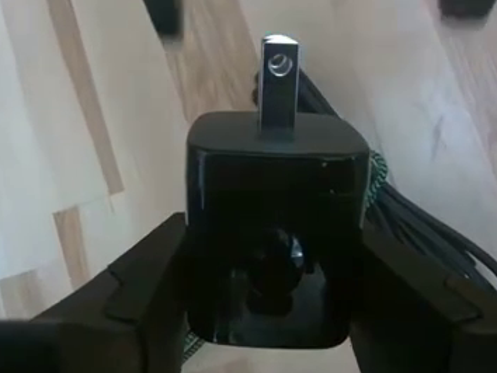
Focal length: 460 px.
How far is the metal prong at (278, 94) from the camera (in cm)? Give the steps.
Real size ≈ 1.7 cm
Edge pixels: (278, 35), (278, 129)
Size in the image = 129 - 35 = 94 px
Depth = focal length * real size / size in the image = 460 * 1.7 / 94 = 8.3 cm
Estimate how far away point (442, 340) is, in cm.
6.0
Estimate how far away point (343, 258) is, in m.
0.08
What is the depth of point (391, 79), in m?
0.23
